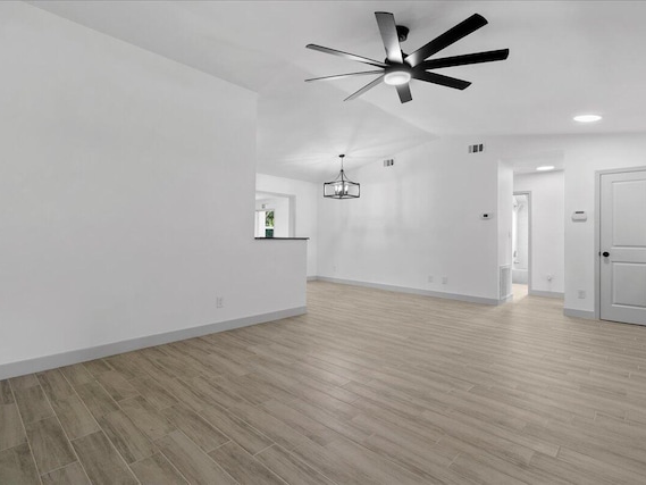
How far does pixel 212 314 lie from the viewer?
13.1 feet

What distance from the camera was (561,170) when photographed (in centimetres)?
699

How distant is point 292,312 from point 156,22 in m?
3.72

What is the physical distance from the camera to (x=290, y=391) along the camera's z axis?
2.51 m

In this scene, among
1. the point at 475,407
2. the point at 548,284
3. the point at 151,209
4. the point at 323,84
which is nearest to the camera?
the point at 475,407

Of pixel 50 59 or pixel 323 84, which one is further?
pixel 323 84

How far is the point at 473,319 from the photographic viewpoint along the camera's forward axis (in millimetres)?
4993

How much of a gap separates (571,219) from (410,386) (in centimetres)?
445

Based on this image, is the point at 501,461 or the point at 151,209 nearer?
the point at 501,461

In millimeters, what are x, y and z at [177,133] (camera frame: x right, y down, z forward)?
(-1600, -1196, 3672)

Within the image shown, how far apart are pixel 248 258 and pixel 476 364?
281 centimetres

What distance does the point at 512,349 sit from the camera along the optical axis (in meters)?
3.65

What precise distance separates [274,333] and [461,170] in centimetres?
480

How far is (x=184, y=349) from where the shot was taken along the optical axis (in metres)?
3.40

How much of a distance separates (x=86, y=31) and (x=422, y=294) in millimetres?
6573

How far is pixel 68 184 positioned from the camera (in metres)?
2.96

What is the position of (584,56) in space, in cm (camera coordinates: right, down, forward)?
(222, -158, 296)

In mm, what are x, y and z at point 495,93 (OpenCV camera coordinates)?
(2042, -1765, 4094)

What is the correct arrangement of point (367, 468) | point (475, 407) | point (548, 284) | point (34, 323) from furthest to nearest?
point (548, 284)
point (34, 323)
point (475, 407)
point (367, 468)

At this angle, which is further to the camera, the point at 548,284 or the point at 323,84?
the point at 548,284

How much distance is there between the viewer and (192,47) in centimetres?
342

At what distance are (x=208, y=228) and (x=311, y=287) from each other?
171 inches

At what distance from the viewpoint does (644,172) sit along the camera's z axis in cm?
479
